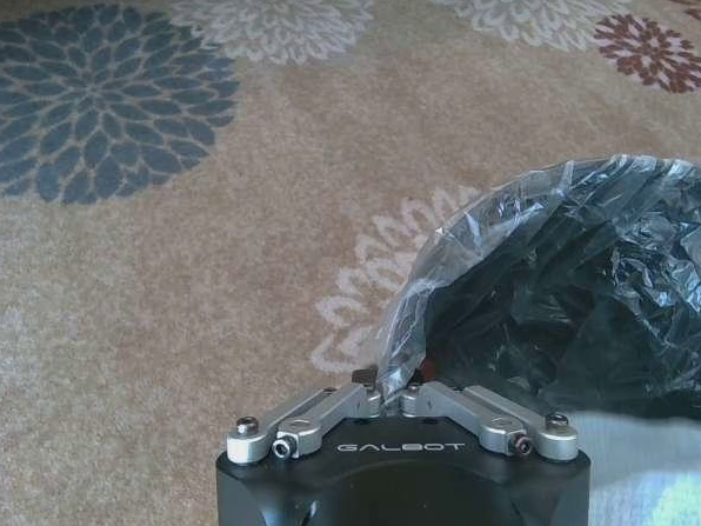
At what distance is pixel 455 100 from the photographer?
2.308ft

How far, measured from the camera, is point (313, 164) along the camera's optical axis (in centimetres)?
61.0

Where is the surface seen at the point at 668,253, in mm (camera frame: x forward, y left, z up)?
(207, -146, 4)

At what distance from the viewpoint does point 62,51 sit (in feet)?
2.160

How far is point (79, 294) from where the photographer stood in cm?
48.8

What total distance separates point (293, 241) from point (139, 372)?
0.214 meters

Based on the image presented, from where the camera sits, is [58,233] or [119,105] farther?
[119,105]

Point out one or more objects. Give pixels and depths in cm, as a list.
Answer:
- bag liner (454,265): 17.5 cm

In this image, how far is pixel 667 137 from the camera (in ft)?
2.371

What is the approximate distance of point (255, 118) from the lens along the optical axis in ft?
2.092

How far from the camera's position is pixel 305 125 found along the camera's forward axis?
0.642m

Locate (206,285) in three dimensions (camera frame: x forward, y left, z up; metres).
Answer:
(0.509, 0.157, -0.025)

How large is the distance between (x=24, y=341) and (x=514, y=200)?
1.587 ft

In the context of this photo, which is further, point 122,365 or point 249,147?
point 249,147

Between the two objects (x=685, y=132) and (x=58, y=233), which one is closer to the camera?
(x=58, y=233)

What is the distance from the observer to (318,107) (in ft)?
2.171

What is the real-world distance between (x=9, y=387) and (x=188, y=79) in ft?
1.464

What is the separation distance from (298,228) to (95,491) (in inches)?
12.89
